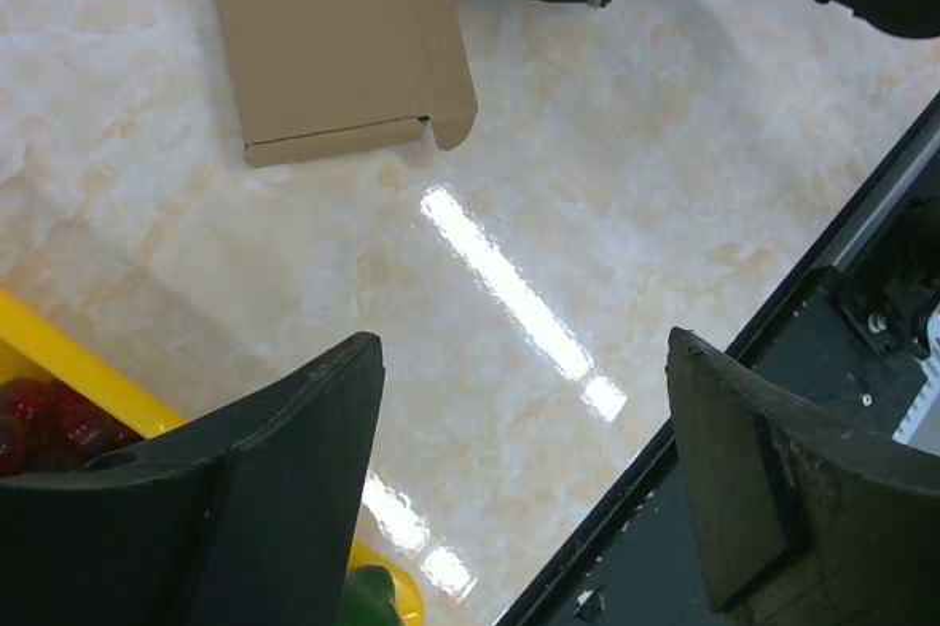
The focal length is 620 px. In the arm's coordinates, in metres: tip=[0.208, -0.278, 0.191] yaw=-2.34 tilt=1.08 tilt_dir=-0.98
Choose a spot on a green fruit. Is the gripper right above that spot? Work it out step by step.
Green fruit: pixel (370, 623)
Going straight down, the gripper lands at: (396, 361)
Error right in the image ≈ -0.021 m
Error up in the image ≈ -0.089 m
Image right, in the arm's axes = (cos(yaw), sin(yaw)) = (cos(-2.34), sin(-2.34)) = (-0.696, -0.718)
Image up, in the arm's axes = (-sin(yaw), cos(yaw)) = (0.718, -0.696)
Move = error right * image right + error up * image up = -0.021 * (-0.696, -0.718) + (-0.089) * (0.718, -0.696) = (-0.049, 0.077) m
Target = tip + move = (0.208, -0.278) + (-0.049, 0.077) = (0.159, -0.201) m
Length of the move = sqrt((-0.049)^2 + 0.077^2) = 0.091 m
Lined up (within 0.02 m)? 0.091 >= 0.02, so no
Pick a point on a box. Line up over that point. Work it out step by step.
Box: pixel (344, 43)
Going straight down, the gripper lands at: (396, 361)
Error right in the image ≈ -0.036 m
Error up in the image ≈ 0.146 m
Image right, in the arm's axes = (cos(yaw), sin(yaw)) = (cos(-2.34), sin(-2.34)) = (-0.696, -0.718)
Image up, in the arm's axes = (-sin(yaw), cos(yaw)) = (0.718, -0.696)
Move = error right * image right + error up * image up = -0.036 * (-0.696, -0.718) + 0.146 * (0.718, -0.696) = (0.130, -0.076) m
Target = tip + move = (0.208, -0.278) + (0.130, -0.076) = (0.338, -0.354) m
Length of the move = sqrt(0.130^2 + (-0.076)^2) = 0.151 m
Lined up before the move (within 0.02 m)? 0.151 >= 0.02, so no
